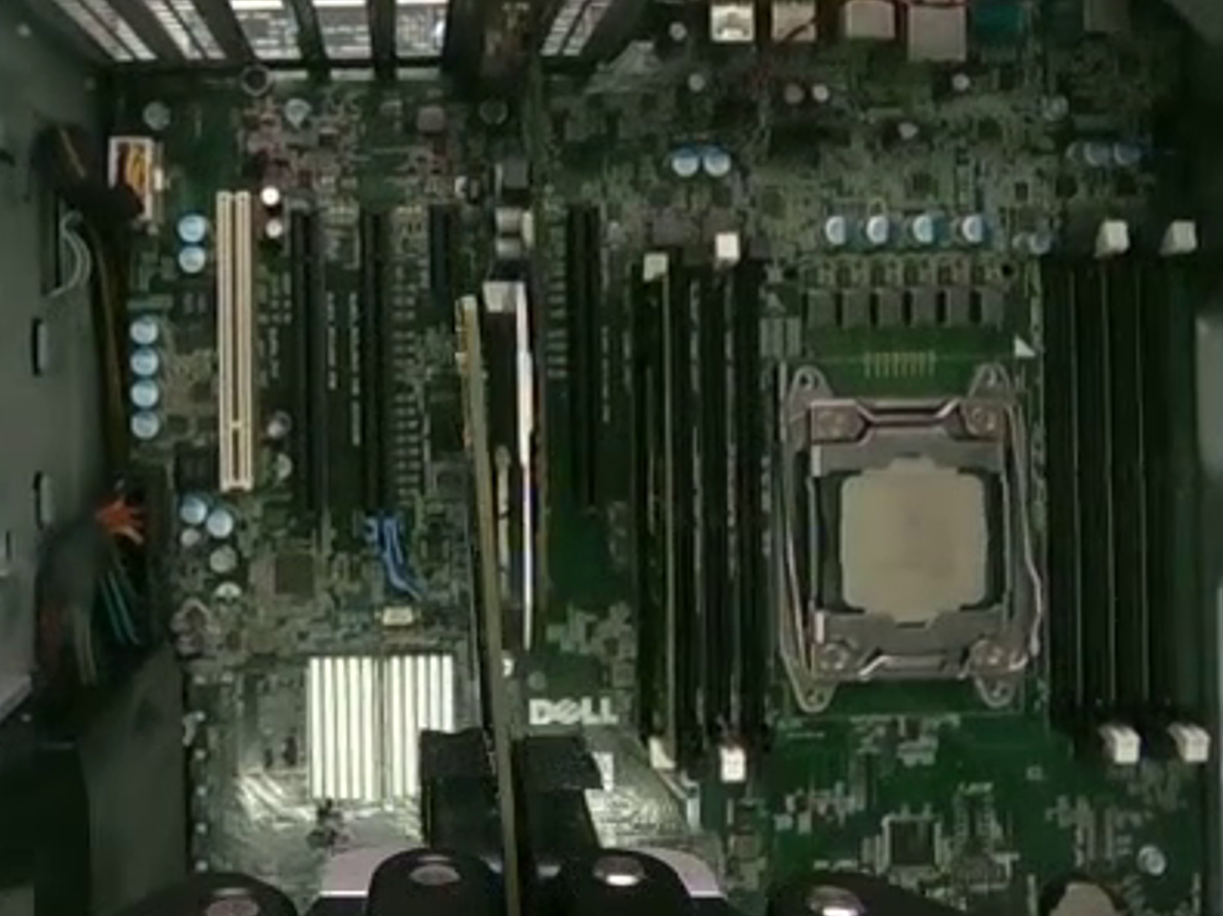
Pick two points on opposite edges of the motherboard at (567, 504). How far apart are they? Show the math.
Physical size ≈ 31.1 cm
Edges: (149, 526), (1188, 473)
Size in pixels = √((1188 - 149)² + (526 - 473)²) = 1040 px
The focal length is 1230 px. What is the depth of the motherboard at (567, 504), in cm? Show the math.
Depth = focal length × physical size / size in pixels = 1230 × 31.1 / 1040 = 36.8 cm
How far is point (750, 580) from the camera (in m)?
0.363
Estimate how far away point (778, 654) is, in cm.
36.6
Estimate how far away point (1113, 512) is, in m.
0.367
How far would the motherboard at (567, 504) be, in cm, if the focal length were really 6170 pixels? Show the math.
Depth = focal length × physical size / size in pixels = 6170 × 31.1 / 1040 = 184.5 cm
